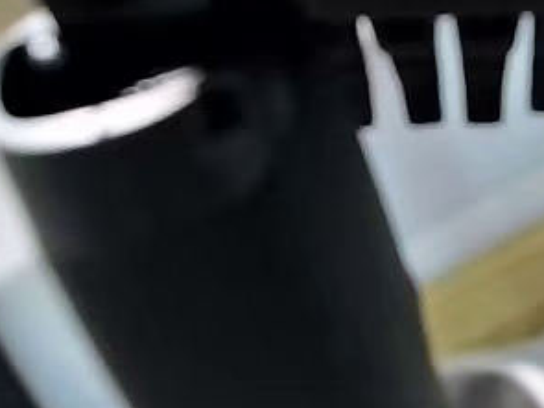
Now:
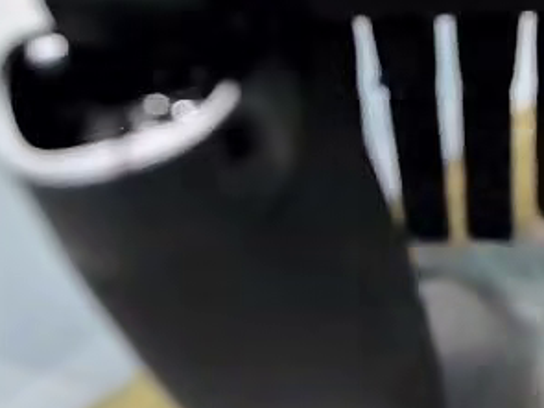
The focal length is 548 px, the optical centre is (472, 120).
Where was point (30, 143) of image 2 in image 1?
on the gripper
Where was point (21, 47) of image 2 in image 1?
on the gripper
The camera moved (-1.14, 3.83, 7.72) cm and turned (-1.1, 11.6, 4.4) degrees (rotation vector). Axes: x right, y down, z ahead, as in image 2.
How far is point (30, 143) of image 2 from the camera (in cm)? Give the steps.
Same point in image 1: it moves with the camera, so can't triangulate
Depth by eye ≈ 5.6 cm
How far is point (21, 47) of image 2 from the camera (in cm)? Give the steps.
Same point in image 1: it moves with the camera, so can't triangulate
Depth by eye ≈ 5.9 cm
